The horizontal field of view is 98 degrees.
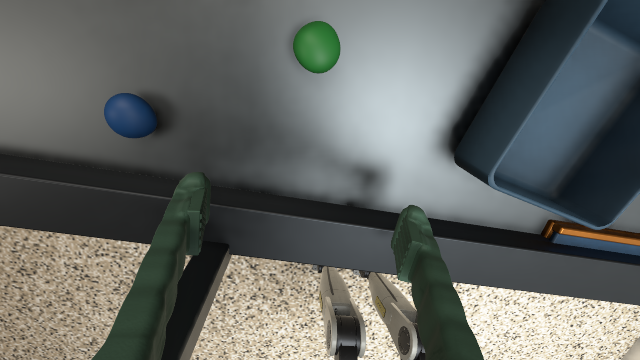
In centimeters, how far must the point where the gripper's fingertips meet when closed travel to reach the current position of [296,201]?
4.0

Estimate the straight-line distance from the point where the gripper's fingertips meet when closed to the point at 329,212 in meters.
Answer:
0.036

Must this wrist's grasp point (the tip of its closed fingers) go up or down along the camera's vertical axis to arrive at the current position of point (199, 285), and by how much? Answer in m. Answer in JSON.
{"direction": "down", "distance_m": 0.040}

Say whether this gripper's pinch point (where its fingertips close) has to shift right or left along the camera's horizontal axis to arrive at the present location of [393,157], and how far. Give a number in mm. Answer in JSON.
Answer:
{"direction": "right", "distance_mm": 64}

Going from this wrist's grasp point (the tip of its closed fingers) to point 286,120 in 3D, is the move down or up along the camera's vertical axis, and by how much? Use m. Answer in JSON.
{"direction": "up", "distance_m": 0.062}

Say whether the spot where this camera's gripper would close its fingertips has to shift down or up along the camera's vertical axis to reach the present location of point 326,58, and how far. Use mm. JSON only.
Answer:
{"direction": "up", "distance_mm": 93}

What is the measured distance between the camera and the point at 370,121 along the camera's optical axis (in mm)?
202

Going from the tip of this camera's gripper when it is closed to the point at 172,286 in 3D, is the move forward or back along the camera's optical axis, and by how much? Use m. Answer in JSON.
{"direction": "back", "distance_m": 0.078}

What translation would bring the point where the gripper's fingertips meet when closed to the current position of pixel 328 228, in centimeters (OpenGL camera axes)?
(1.5, -1.4, -2.3)

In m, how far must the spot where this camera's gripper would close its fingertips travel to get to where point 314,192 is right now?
0.046

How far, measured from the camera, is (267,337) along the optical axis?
4.636 feet

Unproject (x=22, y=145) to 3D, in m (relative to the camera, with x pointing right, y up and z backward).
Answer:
(-0.209, 0.024, -0.197)

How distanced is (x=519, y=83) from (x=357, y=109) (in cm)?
9.9

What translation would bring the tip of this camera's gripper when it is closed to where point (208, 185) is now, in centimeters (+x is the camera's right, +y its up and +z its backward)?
(-5.4, 1.7, 1.7)

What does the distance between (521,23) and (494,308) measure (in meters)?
1.614

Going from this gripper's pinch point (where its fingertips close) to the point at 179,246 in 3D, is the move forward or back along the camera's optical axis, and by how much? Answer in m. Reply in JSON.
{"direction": "back", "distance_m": 0.064}

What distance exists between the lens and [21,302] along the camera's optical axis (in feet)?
4.160

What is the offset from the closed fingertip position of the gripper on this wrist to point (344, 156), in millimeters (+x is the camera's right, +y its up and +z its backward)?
(27, 38, -35)

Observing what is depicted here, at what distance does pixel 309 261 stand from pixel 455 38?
183 mm

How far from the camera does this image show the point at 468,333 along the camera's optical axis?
94mm
